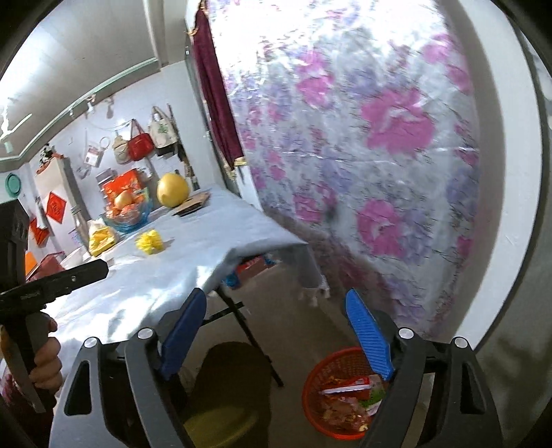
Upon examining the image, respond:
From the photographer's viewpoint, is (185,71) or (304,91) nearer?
(304,91)

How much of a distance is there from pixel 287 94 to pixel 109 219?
73.7 cm

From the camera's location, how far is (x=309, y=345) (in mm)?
871

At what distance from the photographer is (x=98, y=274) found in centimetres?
13.6

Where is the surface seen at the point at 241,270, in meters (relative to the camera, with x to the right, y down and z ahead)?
(-0.243, 0.239, 1.401)

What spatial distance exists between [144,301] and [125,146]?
266.0 cm

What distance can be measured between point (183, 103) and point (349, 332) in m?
2.71

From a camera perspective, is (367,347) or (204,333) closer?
(367,347)

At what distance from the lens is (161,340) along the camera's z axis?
0.07m

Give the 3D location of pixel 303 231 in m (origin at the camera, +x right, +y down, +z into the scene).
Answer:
(0.078, -0.009, 0.634)

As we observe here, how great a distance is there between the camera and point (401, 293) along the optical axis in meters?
0.29

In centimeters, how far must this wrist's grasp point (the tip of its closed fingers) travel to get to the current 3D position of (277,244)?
14.3

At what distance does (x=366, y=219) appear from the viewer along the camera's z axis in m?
0.33

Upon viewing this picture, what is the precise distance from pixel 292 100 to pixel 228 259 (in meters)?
0.35

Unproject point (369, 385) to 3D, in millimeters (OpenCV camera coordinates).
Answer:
(177, 291, 305)

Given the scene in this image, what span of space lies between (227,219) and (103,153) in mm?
2757

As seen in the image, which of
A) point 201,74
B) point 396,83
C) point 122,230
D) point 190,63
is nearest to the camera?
point 396,83

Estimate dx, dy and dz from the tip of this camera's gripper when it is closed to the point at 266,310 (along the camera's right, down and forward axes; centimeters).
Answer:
(-6.6, 39.4, 102.8)

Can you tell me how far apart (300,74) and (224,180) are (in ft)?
7.76

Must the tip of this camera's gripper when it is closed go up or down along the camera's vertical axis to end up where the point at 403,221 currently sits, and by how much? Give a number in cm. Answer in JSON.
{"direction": "up", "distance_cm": 5.4}

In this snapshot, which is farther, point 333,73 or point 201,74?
point 201,74

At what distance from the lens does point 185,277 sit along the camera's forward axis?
0.24 meters

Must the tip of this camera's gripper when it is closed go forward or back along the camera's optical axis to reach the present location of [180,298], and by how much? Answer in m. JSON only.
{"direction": "forward", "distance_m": 0.094}

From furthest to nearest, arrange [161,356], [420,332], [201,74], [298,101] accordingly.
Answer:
[201,74] → [298,101] → [420,332] → [161,356]

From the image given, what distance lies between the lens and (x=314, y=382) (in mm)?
363

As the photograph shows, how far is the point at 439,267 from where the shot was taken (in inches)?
7.99

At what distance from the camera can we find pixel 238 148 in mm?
828
